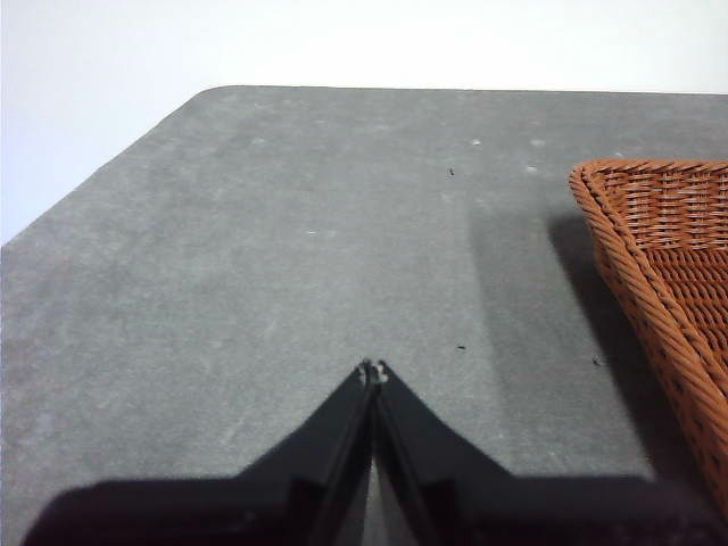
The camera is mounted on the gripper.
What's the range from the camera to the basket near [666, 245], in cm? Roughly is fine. 37
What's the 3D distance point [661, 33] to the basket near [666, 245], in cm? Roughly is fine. 44
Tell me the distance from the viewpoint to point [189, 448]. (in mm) 243
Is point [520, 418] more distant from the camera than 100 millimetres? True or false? true
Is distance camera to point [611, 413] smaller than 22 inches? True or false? true
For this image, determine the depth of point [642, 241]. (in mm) 366
